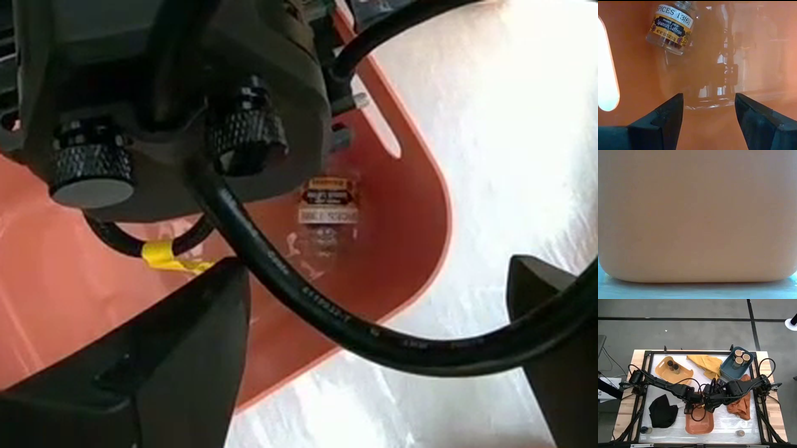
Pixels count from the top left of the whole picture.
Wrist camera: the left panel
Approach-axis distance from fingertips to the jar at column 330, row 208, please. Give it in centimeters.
That'd be 23.5 centimeters.

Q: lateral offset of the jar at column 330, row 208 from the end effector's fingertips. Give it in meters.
Best guess: 0.012 meters left.

